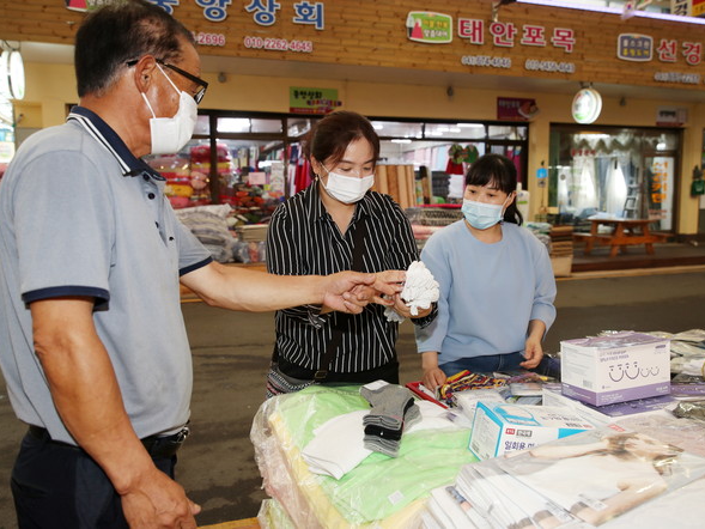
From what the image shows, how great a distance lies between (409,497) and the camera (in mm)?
1192

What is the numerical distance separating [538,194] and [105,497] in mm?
12154

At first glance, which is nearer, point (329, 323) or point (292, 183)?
point (329, 323)

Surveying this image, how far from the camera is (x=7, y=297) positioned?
1148mm

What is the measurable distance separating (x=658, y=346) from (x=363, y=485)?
99 cm

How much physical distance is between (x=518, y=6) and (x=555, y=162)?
13.8 feet

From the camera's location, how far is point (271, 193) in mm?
10225

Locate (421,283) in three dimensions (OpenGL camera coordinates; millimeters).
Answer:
(221, -59, -1733)

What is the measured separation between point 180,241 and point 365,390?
0.72m

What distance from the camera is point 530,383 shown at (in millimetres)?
1801

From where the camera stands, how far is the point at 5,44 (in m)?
7.42

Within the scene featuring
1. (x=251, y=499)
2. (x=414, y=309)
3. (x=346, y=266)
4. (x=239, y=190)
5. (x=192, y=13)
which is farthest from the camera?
(x=239, y=190)

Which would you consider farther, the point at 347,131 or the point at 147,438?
the point at 347,131

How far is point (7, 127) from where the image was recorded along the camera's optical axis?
1197 cm

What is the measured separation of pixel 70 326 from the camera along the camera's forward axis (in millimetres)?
1009

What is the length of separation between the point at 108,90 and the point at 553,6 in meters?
10.3

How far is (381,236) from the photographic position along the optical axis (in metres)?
2.18

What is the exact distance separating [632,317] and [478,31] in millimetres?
5406

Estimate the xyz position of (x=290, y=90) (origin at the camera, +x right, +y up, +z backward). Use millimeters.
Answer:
(-1155, 3229, -10061)

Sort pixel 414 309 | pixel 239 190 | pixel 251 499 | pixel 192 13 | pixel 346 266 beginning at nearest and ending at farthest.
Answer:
pixel 414 309 < pixel 346 266 < pixel 251 499 < pixel 192 13 < pixel 239 190

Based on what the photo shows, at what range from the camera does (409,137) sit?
11259mm

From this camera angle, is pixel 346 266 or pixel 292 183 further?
pixel 292 183

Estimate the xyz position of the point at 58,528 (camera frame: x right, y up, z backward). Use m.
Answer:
(-0.65, -0.59, -1.21)
